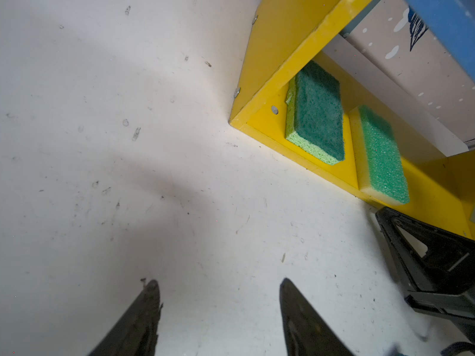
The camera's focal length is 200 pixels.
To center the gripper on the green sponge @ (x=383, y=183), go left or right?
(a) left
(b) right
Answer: (b)
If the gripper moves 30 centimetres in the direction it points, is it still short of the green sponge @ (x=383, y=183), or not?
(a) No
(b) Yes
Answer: (a)
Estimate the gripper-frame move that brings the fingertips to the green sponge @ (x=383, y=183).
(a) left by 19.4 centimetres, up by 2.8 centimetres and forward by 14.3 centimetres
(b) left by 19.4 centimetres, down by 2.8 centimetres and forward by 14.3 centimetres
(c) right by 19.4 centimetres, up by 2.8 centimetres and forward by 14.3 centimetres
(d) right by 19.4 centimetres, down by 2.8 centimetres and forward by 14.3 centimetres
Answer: (d)
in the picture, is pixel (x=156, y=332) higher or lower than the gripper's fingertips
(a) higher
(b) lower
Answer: (b)
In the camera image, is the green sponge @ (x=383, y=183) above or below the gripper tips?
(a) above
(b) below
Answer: (a)
